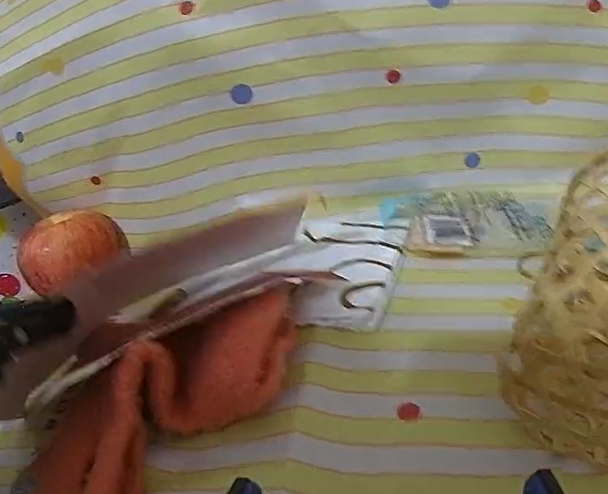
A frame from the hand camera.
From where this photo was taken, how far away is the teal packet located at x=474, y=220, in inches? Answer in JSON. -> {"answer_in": 12.3}
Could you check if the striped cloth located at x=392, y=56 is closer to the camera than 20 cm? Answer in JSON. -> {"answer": false}
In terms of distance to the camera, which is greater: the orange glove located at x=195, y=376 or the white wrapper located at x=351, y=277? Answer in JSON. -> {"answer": "white wrapper"}
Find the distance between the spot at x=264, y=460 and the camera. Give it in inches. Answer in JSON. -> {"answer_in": 7.2}
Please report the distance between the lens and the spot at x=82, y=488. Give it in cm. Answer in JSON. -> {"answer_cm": 18.5}
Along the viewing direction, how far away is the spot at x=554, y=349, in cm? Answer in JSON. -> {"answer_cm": 13.9}
